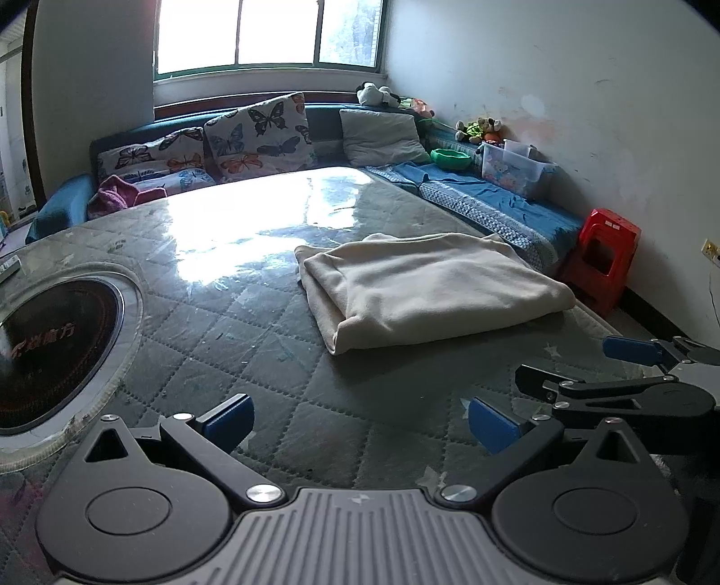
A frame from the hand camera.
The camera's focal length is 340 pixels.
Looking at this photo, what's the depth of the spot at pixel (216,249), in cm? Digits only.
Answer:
37.9
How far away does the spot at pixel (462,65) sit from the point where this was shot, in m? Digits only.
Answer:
1.872
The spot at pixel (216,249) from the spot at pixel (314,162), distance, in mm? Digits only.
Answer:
1707
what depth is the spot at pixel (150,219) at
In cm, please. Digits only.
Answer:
44.4
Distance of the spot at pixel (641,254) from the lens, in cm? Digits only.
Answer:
137.0
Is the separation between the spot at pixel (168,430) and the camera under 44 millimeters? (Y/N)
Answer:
N.
